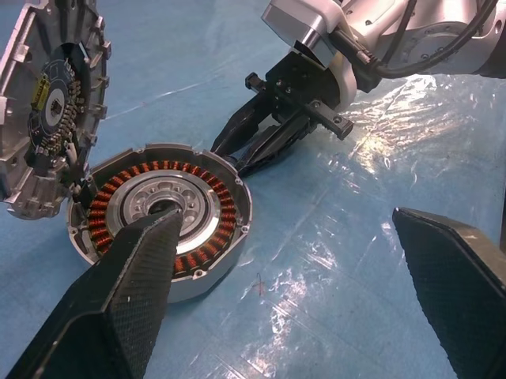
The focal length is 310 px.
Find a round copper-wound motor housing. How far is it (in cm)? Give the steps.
Pixel: (129, 187)
Endpoints: (87, 176), (239, 251)
Size in the image = √((239 - 87)² + (251 - 176)²) = 169 px
Actual size ≈ 9.1 cm
Distance = focal length × actual size / size in the image = 310 × 9.1 / 169 = 16.7 cm
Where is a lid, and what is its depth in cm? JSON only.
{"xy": [53, 79], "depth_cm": 11.7}
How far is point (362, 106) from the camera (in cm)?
33.9
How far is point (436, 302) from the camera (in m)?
0.078
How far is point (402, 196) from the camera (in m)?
0.254
